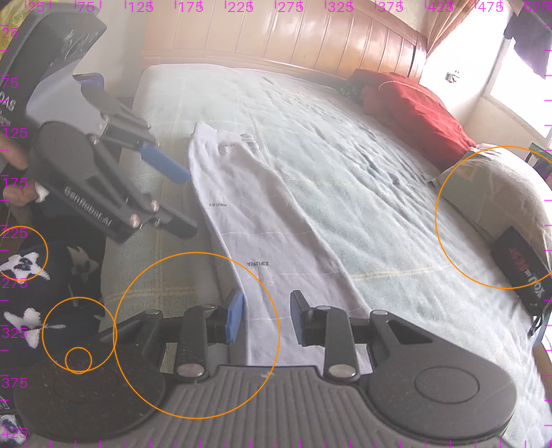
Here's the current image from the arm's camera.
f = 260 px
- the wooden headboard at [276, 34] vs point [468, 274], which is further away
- The wooden headboard at [276, 34].
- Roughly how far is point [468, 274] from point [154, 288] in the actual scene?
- 43.7 centimeters.
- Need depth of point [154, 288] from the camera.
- 18.2 centimeters.
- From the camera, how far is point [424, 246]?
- 32.9 centimeters.
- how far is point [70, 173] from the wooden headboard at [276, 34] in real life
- 107.1 centimeters.
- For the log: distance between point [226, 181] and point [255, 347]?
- 19.2 centimeters.
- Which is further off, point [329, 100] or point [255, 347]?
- Point [329, 100].
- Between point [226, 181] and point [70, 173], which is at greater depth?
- Point [226, 181].
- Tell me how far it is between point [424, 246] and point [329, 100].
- 70.2 centimeters.
